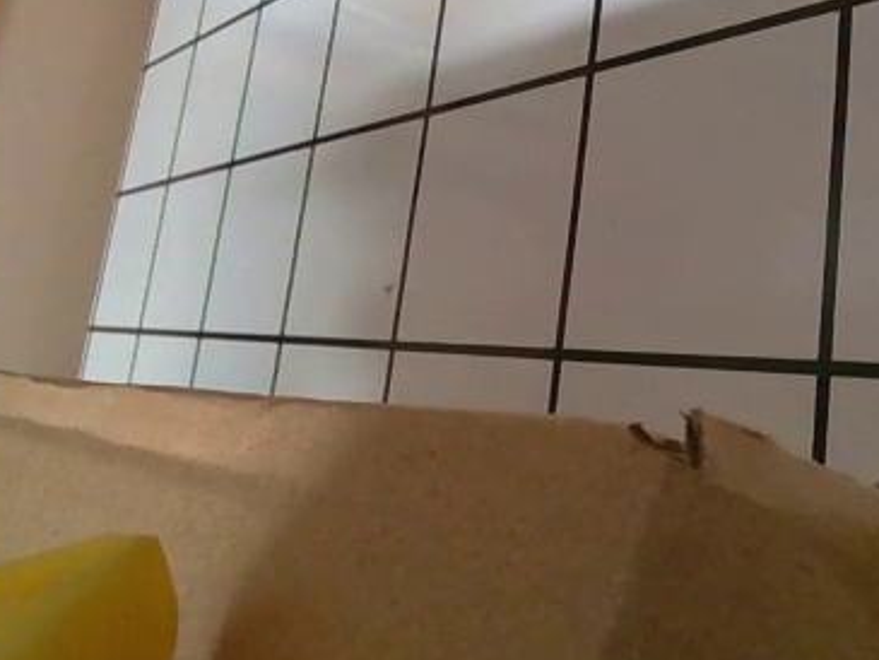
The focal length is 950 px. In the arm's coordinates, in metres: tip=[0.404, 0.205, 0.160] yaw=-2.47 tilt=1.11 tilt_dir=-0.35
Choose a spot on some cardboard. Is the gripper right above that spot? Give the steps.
Cardboard: at (439, 603)
Where the gripper would land: (564, 580)
Offset right in the picture ≈ -0.003 m
Offset up in the picture ≈ -0.002 m
Picture right, in the arm's axes = (cos(yaw), sin(yaw)) = (cos(-2.47), sin(-2.47)) = (-0.783, -0.622)
Picture up, in the arm's axes = (-sin(yaw), cos(yaw)) = (0.622, -0.783)
Move = offset right × picture right + offset up × picture up = -0.003 × (-0.783, -0.622) + (-0.002) × (0.622, -0.783) = (0.001, 0.003) m
Target = tip + move = (0.404, 0.205) + (0.001, 0.003) = (0.405, 0.208) m
Distance to move = √(0.001² + 0.003²) = 0.003 m
Lined up (within 0.02 m)? 0.003 < 0.02, so yes
